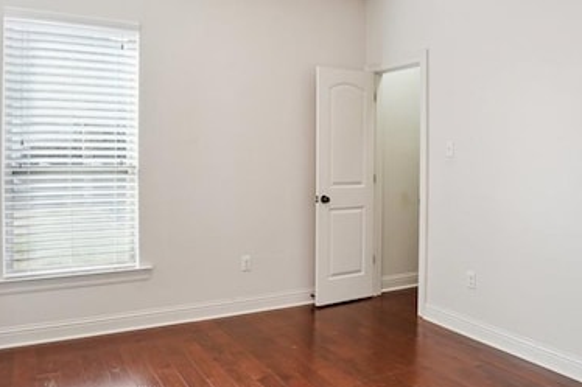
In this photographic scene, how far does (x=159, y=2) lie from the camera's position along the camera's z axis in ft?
12.8

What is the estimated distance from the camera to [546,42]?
3271mm

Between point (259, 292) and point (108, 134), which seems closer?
point (108, 134)

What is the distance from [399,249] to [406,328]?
49.9 inches

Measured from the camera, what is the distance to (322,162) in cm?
454

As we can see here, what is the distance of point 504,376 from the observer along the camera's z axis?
10.5 feet

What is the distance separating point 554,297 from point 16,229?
11.8 feet

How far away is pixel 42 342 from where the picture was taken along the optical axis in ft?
11.9

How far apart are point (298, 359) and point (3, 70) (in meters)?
2.78

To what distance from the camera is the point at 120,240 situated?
3882mm

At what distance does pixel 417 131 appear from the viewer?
530 centimetres

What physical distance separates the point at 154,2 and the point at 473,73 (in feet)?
8.24

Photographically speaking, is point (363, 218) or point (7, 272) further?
point (363, 218)

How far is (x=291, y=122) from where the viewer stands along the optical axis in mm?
4524

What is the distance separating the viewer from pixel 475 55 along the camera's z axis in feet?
12.4

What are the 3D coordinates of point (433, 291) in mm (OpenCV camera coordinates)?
(1164, 791, 4260)

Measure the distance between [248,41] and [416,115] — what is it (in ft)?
6.61

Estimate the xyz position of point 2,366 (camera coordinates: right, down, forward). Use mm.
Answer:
(-1808, 1073, 3252)

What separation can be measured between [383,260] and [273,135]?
1709 mm

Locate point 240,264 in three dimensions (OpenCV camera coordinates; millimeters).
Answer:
(-429, 595, 4358)

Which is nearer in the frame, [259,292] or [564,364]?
[564,364]

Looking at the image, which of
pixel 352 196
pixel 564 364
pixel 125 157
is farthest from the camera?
pixel 352 196

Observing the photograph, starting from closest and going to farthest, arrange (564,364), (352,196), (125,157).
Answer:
(564,364) → (125,157) → (352,196)
